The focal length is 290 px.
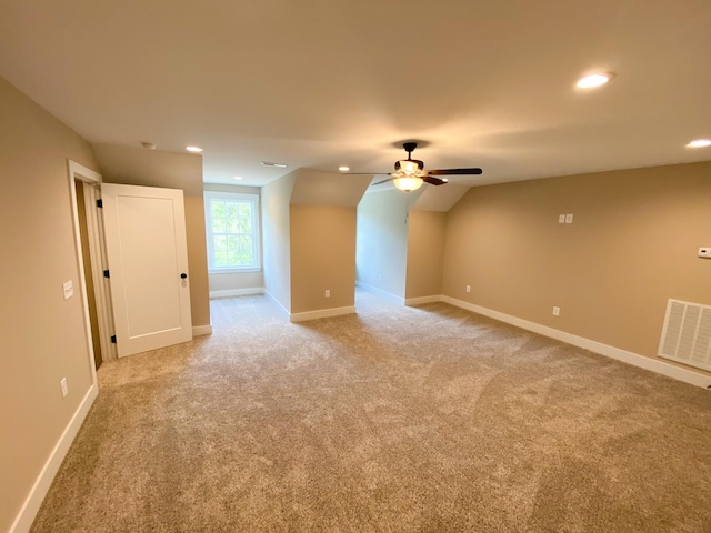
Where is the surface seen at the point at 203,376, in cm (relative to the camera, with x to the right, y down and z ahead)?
(-160, 117, 311)

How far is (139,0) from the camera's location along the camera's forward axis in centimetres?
102

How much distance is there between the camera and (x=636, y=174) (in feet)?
11.6

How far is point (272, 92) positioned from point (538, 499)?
2.92 metres

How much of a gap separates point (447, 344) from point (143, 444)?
341cm

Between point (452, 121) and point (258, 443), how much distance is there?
9.11 feet

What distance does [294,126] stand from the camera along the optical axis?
2307mm

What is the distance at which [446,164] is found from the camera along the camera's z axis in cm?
379

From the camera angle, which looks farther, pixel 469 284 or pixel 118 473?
pixel 469 284

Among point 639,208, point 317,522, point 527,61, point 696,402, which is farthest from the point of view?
point 639,208

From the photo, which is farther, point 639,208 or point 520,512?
point 639,208

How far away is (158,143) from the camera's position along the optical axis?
9.64 feet

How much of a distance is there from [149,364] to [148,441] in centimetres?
139

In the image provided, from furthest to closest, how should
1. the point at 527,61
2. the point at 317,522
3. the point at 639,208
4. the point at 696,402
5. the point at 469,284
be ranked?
the point at 469,284 > the point at 639,208 > the point at 696,402 > the point at 317,522 > the point at 527,61

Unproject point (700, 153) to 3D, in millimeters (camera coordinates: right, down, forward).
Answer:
(3272, -1070, 2797)

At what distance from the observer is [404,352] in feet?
12.5

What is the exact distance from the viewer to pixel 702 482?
1953 millimetres

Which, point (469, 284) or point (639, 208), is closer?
point (639, 208)

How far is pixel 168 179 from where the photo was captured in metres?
3.66

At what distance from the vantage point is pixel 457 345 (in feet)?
13.3

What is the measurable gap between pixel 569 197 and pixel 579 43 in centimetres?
362

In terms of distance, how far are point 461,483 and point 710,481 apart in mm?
1679

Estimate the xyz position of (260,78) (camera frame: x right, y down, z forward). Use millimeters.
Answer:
(-503, -997, 1561)
